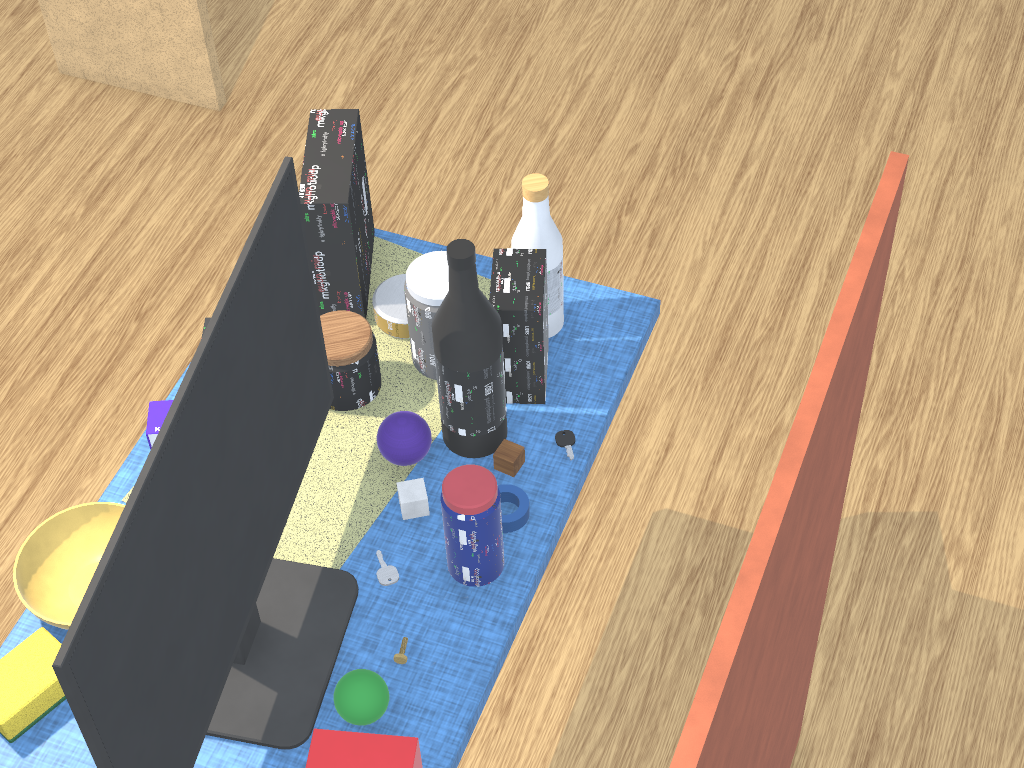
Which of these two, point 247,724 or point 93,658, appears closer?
point 93,658

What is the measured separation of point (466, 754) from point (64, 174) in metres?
1.679

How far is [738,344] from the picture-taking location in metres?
3.354

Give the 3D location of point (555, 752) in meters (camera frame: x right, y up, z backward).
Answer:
(0.070, -0.597, -2.789)

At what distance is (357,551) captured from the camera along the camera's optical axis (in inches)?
75.00

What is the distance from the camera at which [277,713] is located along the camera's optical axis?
5.786ft

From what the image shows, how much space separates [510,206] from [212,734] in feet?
6.676

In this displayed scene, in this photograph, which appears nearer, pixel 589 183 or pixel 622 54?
pixel 589 183

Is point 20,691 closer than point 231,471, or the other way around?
point 231,471

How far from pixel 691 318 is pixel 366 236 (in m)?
1.371

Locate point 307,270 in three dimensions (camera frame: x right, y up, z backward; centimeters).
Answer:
(-21.2, 11.7, -178.3)

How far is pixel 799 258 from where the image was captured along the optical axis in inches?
137.86

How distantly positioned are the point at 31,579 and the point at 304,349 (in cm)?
39.4

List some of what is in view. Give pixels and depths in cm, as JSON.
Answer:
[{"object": "ball", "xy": [404, 438], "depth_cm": 193.5}]

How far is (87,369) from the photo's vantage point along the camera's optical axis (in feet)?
11.047

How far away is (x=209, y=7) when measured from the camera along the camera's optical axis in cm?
411.3

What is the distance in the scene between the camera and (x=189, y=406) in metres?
1.499

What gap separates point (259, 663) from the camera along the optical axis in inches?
70.99
